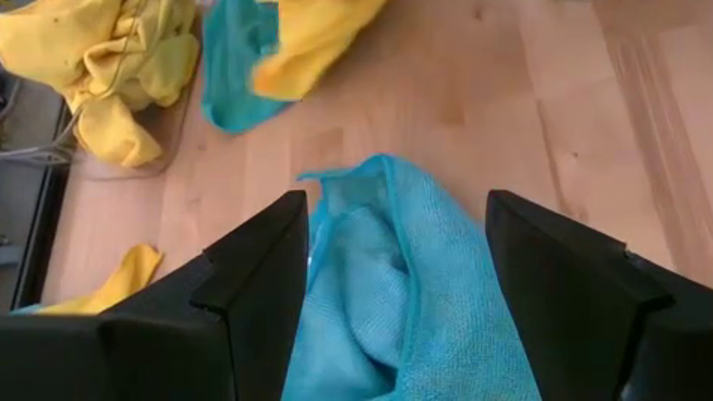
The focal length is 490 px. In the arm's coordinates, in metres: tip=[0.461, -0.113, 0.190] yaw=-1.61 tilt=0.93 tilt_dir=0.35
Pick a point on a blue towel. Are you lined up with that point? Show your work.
Blue towel: pixel (405, 331)
Spot straight below the gripper: (534, 319)
Error right in the picture ≈ -0.059 m
Error up in the picture ≈ -0.007 m
Picture right, in the arm's axes = (cos(yaw), sin(yaw)) = (cos(-1.61), sin(-1.61)) = (-0.039, -0.999)
Picture up, in the arm's axes = (-sin(yaw), cos(yaw)) = (0.999, -0.039)
Move = error right × picture right + error up × picture up = -0.059 × (-0.039, -0.999) + (-0.007) × (0.999, -0.039) = (-0.005, 0.059) m
Target = tip + move = (0.461, -0.113) + (-0.005, 0.059) = (0.456, -0.054) m
Distance to move = √((-0.005)² + 0.059²) = 0.059 m
Lined up (within 0.02 m)? 0.059 ≥ 0.02, so no
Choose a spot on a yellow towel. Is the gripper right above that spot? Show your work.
Yellow towel: pixel (143, 261)
Spot straight below the gripper: (534, 319)
Error right in the picture ≈ -0.314 m
Error up in the picture ≈ 0.065 m
Picture right, in the arm's axes = (cos(yaw), sin(yaw)) = (cos(-1.61), sin(-1.61)) = (-0.039, -0.999)
Picture up, in the arm's axes = (-sin(yaw), cos(yaw)) = (0.999, -0.039)
Move = error right × picture right + error up × picture up = -0.314 × (-0.039, -0.999) + 0.065 × (0.999, -0.039) = (0.077, 0.311) m
Target = tip + move = (0.461, -0.113) + (0.077, 0.311) = (0.538, 0.198) m
Distance to move = √(0.077² + 0.311²) = 0.320 m
Lined up (within 0.02 m)? 0.320 ≥ 0.02, so no
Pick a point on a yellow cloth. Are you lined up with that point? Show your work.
Yellow cloth: pixel (66, 47)
Spot straight below the gripper: (534, 319)
Error right in the picture ≈ -0.335 m
Error up in the picture ≈ 0.230 m
Picture right, in the arm's axes = (cos(yaw), sin(yaw)) = (cos(-1.61), sin(-1.61)) = (-0.039, -0.999)
Picture up, in the arm's axes = (-sin(yaw), cos(yaw)) = (0.999, -0.039)
Move = error right × picture right + error up × picture up = -0.335 × (-0.039, -0.999) + 0.230 × (0.999, -0.039) = (0.243, 0.326) m
Target = tip + move = (0.461, -0.113) + (0.243, 0.326) = (0.704, 0.213) m
Distance to move = √(0.243² + 0.326²) = 0.407 m
Lined up (within 0.02 m)? 0.407 ≥ 0.02, so no
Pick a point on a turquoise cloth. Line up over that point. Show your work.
Turquoise cloth: pixel (241, 18)
Spot straight below the gripper: (534, 319)
Error right in the picture ≈ -0.213 m
Error up in the picture ≈ 0.275 m
Picture right, in the arm's axes = (cos(yaw), sin(yaw)) = (cos(-1.61), sin(-1.61)) = (-0.039, -0.999)
Picture up, in the arm's axes = (-sin(yaw), cos(yaw)) = (0.999, -0.039)
Move = error right × picture right + error up × picture up = -0.213 × (-0.039, -0.999) + 0.275 × (0.999, -0.039) = (0.283, 0.202) m
Target = tip + move = (0.461, -0.113) + (0.283, 0.202) = (0.744, 0.089) m
Distance to move = √(0.283² + 0.202²) = 0.348 m
Lined up to begin with (within 0.02 m)? 0.348 ≥ 0.02, so no
